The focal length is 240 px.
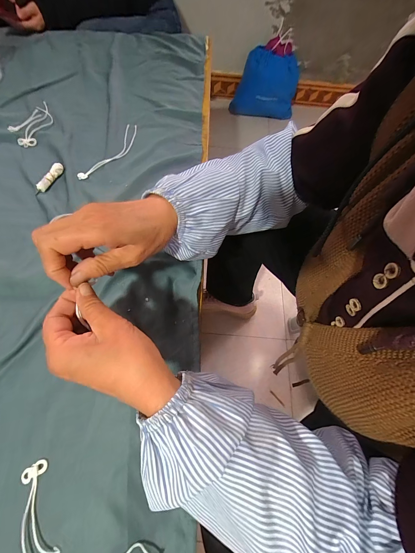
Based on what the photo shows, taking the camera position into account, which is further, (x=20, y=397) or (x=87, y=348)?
(x=20, y=397)

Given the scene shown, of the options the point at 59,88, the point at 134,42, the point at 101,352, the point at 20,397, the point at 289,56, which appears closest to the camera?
the point at 101,352

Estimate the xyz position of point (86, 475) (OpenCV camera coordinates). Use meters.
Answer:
(-0.126, 0.207, 0.254)

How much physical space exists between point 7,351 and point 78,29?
1.02 m

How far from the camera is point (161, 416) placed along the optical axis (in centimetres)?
18.1

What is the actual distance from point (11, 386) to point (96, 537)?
188 millimetres

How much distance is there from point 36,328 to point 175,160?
384 mm

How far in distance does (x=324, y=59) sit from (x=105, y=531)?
6.368 feet

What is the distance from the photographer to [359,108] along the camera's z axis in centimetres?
25.2

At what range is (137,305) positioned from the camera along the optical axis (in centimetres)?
34.4

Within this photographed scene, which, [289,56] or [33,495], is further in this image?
[289,56]

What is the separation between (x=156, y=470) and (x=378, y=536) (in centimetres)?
15.8

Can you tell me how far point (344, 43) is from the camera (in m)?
1.27

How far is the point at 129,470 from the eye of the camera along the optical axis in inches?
10.27

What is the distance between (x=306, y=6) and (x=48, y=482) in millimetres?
1797

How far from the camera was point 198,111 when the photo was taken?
1.948 ft

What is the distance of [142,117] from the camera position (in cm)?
56.2

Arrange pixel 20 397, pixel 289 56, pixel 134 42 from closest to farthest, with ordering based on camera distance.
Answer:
1. pixel 20 397
2. pixel 134 42
3. pixel 289 56

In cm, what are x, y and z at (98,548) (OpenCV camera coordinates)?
(-10.3, 25.8, 23.2)

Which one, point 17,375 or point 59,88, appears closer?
point 17,375

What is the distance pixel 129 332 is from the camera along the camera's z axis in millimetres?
204

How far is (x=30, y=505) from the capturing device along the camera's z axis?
0.25m

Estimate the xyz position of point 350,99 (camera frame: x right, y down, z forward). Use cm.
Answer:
(15.2, -18.8, 26.0)
